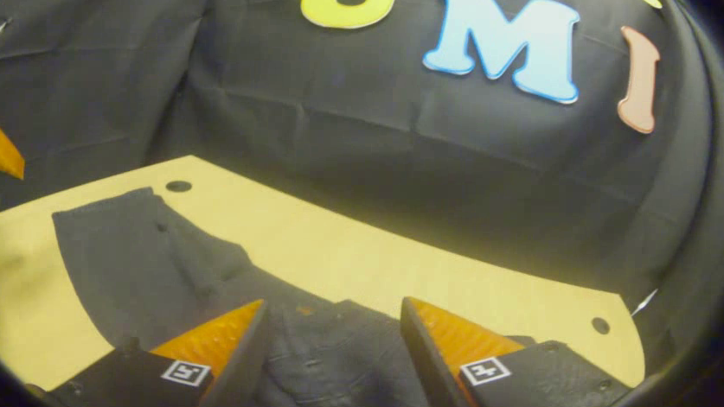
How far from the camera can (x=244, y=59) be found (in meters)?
0.74

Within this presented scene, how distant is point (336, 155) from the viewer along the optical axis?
0.72 metres

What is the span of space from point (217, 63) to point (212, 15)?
288mm

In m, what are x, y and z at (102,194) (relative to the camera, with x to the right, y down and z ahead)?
(-0.483, -0.006, 0.348)

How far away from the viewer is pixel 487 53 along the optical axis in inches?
19.64

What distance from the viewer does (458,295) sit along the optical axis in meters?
0.37

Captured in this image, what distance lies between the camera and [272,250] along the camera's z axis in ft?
1.25

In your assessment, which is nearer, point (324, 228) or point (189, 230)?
point (189, 230)

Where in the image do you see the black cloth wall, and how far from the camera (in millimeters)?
(389,152), 661 millimeters

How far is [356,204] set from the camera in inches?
28.82

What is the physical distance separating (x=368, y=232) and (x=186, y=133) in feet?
3.02

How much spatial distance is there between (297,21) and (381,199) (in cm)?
65.3

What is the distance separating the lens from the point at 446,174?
62.1 centimetres

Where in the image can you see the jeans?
(329, 377)

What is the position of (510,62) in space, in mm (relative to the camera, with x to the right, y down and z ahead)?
(345, -347, 481)

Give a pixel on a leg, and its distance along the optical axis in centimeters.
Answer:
(130, 256), 24.6 centimeters

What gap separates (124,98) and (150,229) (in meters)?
0.94

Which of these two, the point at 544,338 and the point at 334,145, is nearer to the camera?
the point at 544,338

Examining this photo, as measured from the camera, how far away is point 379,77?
24.41 inches
